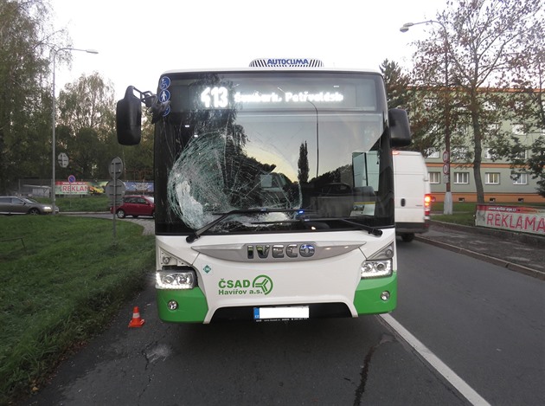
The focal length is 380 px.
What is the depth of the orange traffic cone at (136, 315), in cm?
483.2
